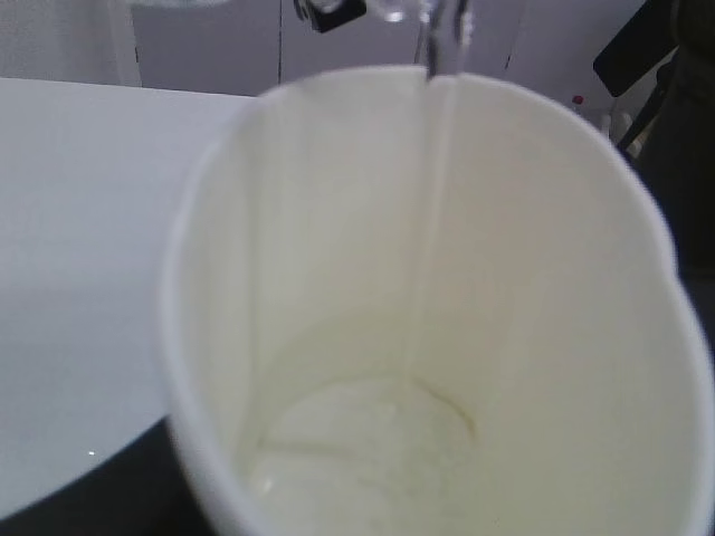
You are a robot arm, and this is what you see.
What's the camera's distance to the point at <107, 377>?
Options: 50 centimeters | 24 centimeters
24 centimeters

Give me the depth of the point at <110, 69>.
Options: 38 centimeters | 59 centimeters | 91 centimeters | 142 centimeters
142 centimeters

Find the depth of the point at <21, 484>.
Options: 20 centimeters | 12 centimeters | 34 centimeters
20 centimeters

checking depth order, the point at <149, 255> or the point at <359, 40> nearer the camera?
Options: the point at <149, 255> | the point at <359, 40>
the point at <149, 255>

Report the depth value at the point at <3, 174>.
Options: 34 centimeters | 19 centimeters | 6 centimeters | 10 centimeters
34 centimeters

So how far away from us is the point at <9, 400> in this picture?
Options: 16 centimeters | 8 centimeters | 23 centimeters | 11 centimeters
23 centimeters

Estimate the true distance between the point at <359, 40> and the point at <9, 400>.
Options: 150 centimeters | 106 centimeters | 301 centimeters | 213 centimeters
150 centimeters

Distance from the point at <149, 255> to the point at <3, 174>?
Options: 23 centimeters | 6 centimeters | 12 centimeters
12 centimeters

